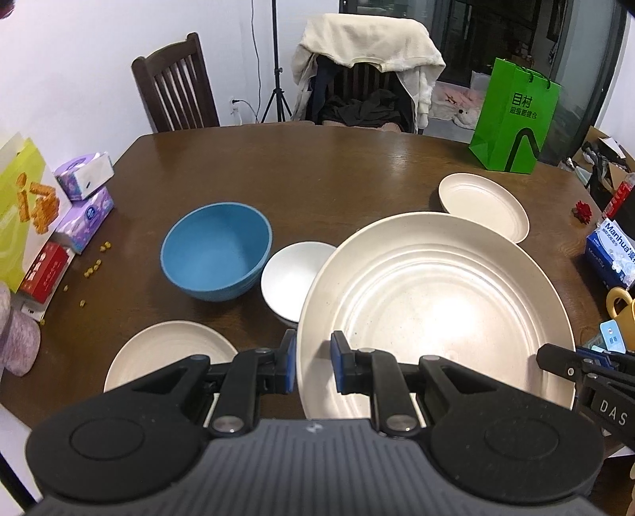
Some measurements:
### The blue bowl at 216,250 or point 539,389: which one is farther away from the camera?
The blue bowl at 216,250.

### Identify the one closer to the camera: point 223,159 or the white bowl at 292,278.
The white bowl at 292,278.

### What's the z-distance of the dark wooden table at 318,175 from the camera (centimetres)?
55.8cm.

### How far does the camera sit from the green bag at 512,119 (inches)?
19.6in.

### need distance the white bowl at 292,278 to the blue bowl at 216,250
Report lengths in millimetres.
129mm.

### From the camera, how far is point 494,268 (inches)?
7.6in.

